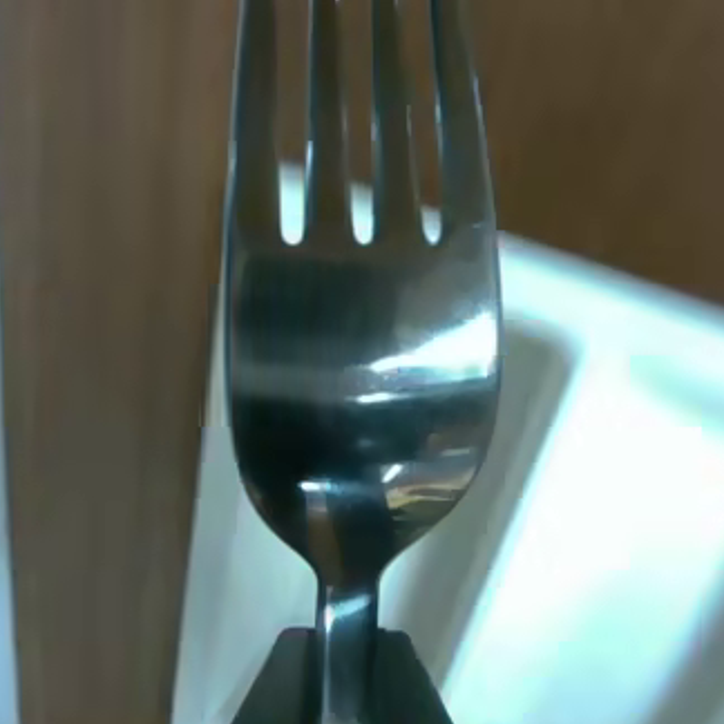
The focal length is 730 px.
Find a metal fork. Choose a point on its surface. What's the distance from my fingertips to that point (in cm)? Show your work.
Where the fingertips would meet: at (336, 663), depth ≈ 9.5 cm
Metal fork: at (360, 320), depth ≈ 8.3 cm
Ahead = object depth − fingertip depth = 8.3 − 9.5 = -1.2 cm
Right of the fingertips ≈ 0.3 cm
Down from the fingertips ≈ -4.4 cm
Total distance = √(ahead² + right² + down²) = √((-1.2)² + 0.3² + (-4.4)²) = 4.6 cm
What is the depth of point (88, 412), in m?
0.383
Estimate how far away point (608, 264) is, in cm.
23.0
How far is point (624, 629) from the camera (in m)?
0.274
